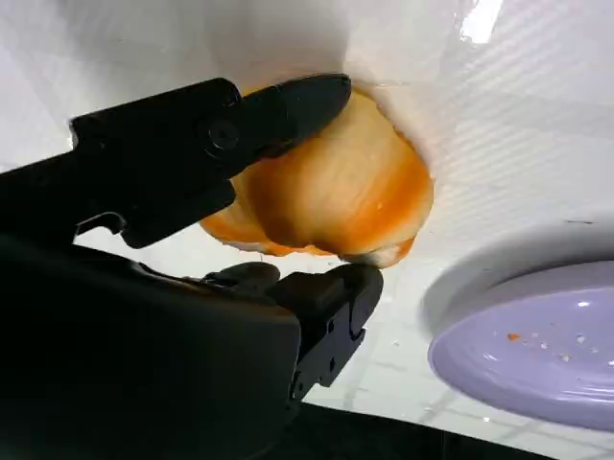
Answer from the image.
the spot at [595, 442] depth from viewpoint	0.37 m.
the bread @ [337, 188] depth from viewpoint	0.13 m.
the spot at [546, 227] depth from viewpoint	0.16 m.
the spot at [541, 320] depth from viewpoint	0.21 m.
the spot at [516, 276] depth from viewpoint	0.19 m.
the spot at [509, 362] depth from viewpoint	0.25 m.
